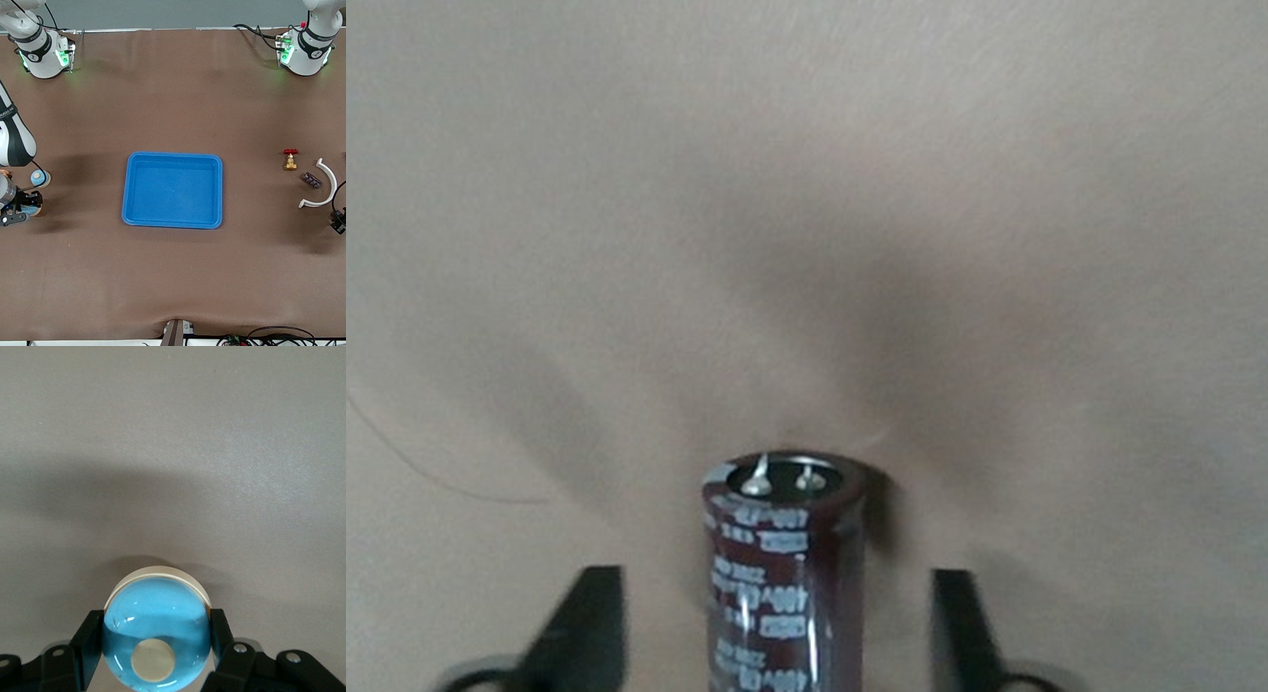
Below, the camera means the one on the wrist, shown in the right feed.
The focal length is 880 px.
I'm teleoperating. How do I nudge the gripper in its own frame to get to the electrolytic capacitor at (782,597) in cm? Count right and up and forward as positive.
[+0.2, +1.3, -1.1]
